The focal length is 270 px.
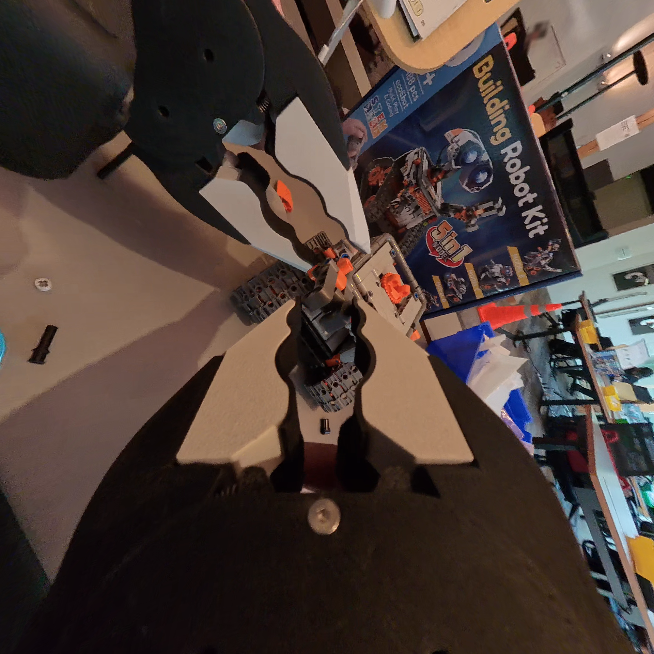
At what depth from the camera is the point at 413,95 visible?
34.3 cm

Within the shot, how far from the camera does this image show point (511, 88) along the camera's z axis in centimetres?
28.6

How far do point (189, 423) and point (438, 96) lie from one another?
0.428m

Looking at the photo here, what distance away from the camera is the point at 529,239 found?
0.991ft

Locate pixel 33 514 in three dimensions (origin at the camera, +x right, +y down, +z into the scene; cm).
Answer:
(-16.3, 10.4, 15.3)

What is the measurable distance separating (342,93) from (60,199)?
1.644 ft

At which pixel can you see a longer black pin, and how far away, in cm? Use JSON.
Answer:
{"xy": [44, 343], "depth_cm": 16.7}

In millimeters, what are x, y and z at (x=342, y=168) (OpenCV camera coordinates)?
(8, -84, 145)

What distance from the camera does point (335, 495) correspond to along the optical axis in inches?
2.08

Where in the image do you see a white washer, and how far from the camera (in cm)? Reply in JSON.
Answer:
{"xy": [42, 283], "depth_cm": 17.7}

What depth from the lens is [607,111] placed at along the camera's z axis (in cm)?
443.9

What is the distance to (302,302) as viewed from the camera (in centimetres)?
13.9

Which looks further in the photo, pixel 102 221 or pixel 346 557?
pixel 102 221

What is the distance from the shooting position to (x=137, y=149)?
134mm

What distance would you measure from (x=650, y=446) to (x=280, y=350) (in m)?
3.445

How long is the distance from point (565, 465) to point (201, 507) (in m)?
2.891

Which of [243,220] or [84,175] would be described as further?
[84,175]

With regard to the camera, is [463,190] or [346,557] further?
[463,190]

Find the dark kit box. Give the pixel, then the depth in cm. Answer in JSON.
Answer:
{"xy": [495, 177], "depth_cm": 30.9}

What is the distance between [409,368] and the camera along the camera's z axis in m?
0.088
